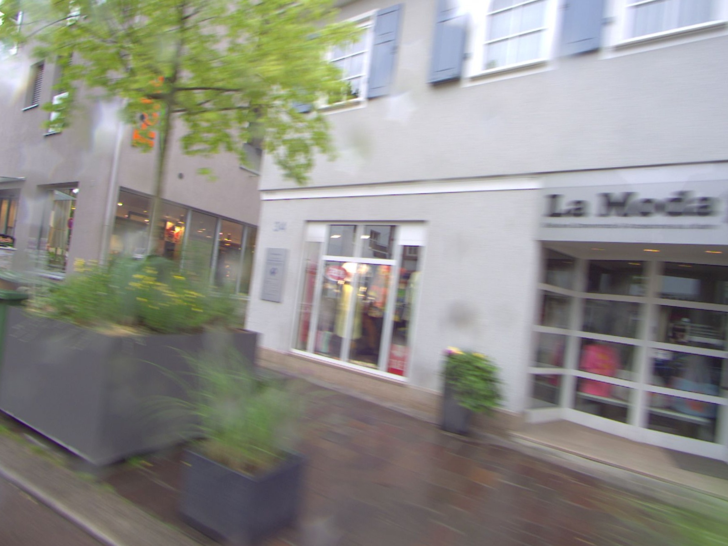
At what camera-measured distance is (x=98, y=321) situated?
318cm

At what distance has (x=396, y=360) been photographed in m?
6.48

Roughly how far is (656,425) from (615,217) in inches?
148

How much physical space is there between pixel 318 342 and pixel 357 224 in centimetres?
213

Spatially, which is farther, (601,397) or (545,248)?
(601,397)

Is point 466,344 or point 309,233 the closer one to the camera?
point 466,344

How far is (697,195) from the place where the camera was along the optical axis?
452 cm

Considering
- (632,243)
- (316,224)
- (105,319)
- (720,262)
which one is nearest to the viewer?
(105,319)

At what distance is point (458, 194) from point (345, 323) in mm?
2734

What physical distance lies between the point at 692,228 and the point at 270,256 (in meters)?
5.95

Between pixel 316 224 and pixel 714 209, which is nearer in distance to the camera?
pixel 714 209

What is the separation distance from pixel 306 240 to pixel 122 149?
20.9ft

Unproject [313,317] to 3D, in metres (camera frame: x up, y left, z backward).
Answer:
(-0.76, 0.90, -7.91)

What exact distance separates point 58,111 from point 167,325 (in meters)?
2.14

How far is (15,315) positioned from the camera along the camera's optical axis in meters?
3.45

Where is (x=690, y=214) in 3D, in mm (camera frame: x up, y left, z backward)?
(528, -3071, -4439)

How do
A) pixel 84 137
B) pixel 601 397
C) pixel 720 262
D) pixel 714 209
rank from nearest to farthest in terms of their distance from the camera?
pixel 714 209, pixel 720 262, pixel 601 397, pixel 84 137

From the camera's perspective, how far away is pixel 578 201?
5098 mm

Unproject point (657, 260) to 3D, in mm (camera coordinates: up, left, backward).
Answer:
(141, -3574, -5701)

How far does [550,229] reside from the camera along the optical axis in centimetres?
526

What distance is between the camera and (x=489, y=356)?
215 inches

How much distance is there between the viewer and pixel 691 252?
4.87 meters

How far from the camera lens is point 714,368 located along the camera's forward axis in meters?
6.84
